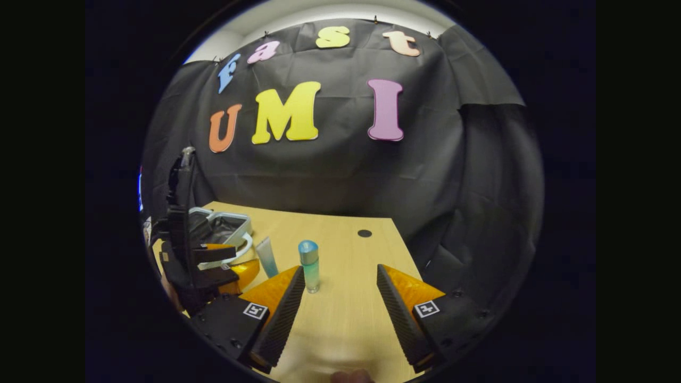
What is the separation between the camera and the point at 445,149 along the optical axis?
27.87 inches

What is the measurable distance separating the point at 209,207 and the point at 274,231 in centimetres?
60.4

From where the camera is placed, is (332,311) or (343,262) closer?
(332,311)

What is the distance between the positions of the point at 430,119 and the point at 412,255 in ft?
2.919

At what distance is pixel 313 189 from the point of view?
0.778 meters

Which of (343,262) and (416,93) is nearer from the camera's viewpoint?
(343,262)

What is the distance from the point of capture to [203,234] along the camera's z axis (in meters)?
0.452

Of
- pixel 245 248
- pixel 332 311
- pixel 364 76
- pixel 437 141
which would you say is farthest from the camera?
pixel 437 141

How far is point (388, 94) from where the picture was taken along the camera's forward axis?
606 millimetres

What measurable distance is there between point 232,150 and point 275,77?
1.740ft

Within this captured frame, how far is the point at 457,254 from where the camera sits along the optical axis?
0.767 m

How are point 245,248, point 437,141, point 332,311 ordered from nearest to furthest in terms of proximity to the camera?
1. point 332,311
2. point 245,248
3. point 437,141

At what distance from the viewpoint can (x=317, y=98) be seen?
2.096 ft

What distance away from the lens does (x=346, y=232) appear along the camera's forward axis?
0.647 m

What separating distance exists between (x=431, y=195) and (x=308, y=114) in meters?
0.747

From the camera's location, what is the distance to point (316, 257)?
11.71 inches

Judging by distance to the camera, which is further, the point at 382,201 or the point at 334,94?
the point at 382,201

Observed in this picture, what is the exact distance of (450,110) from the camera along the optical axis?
25.73 inches

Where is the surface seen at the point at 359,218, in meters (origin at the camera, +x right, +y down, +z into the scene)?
(0.079, 0.136, 0.771)

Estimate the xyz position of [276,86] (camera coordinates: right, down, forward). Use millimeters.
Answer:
(-341, -622, 643)

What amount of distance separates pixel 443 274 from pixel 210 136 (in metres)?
1.877

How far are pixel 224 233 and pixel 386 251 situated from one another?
0.595 metres

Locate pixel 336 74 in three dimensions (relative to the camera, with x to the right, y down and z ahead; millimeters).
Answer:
(-31, -643, 605)
